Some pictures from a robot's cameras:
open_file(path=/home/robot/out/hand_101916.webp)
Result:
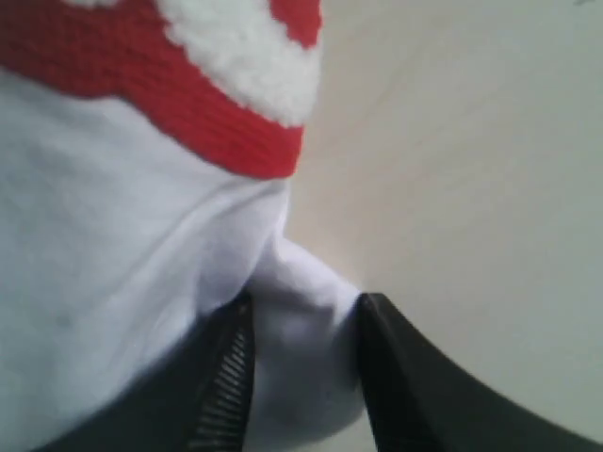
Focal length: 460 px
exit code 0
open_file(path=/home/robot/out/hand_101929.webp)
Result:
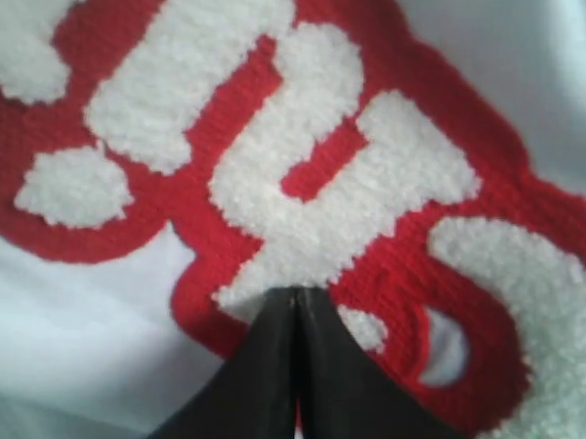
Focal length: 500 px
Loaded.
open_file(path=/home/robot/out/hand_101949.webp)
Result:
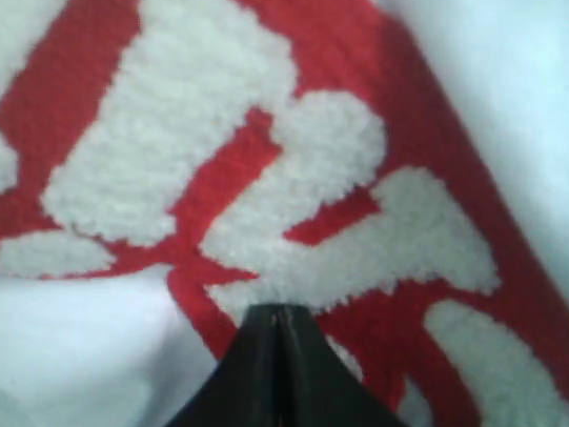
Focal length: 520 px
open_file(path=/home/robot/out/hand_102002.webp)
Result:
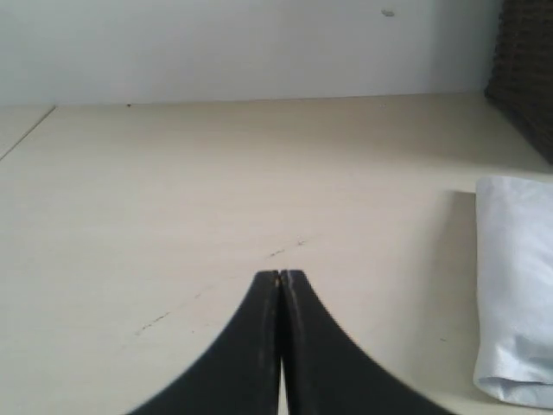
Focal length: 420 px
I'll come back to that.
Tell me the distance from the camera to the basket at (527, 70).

About 531 millimeters.

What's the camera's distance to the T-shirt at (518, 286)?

Around 299 millimeters.

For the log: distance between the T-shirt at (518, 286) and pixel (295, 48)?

Around 461 millimeters.

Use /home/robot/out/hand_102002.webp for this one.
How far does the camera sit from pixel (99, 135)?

I'd say 594 millimeters.

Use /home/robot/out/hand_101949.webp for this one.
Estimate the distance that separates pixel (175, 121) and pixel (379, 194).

I'd say 42 millimeters.

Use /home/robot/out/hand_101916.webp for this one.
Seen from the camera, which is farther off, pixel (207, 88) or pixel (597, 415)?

Farther: pixel (597, 415)

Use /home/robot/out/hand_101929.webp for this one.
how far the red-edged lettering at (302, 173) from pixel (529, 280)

~53 millimeters

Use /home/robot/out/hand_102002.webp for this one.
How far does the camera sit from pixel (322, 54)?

Maybe 644 millimeters.

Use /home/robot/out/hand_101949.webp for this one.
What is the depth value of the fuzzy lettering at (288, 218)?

That's 107 millimeters.

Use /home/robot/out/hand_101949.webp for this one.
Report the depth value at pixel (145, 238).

107 millimeters.

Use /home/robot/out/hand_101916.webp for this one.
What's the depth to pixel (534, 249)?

Depth: 122 millimeters.

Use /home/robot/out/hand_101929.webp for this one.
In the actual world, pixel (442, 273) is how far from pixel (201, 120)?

Somewhere around 61 millimeters.

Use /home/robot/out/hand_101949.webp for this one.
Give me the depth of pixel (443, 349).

Estimated at 112 millimeters.

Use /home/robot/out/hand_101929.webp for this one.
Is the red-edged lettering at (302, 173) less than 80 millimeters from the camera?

no

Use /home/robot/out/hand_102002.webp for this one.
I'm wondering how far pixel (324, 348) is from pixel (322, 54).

They're about 615 millimeters apart.

